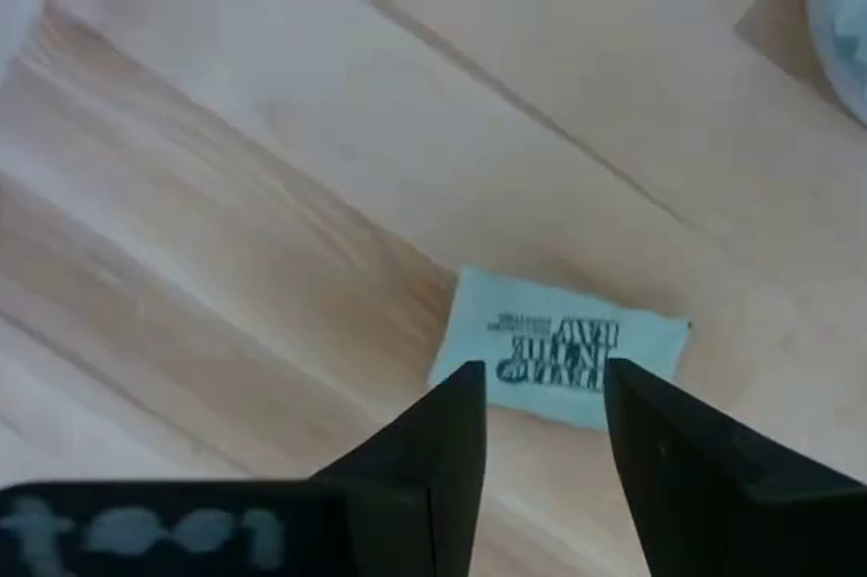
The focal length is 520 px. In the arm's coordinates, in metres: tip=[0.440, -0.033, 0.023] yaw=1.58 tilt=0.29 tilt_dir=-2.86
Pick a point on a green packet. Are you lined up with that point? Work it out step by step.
Green packet: at (544, 333)
Where the gripper would land: (551, 361)
Offset right in the image ≈ -0.002 m
Offset up in the image ≈ 0.007 m
Image right, in the arm's axes = (cos(yaw), sin(yaw)) = (cos(1.58), sin(1.58)) = (-0.009, 1.000)
Image up, in the arm's axes = (-sin(yaw), cos(yaw)) = (-1.000, -0.009)
Move = offset right × image right + offset up × image up = -0.002 × (-0.009, 1.000) + 0.007 × (-1.000, -0.009) = (-0.007, -0.002) m
Target = tip + move = (0.440, -0.033) + (-0.007, -0.002) = (0.433, -0.035) m
Distance to move = √((-0.007)² + (-0.002)²) = 0.007 m
Lined up (within 0.02 m)? 0.007 < 0.02, so yes
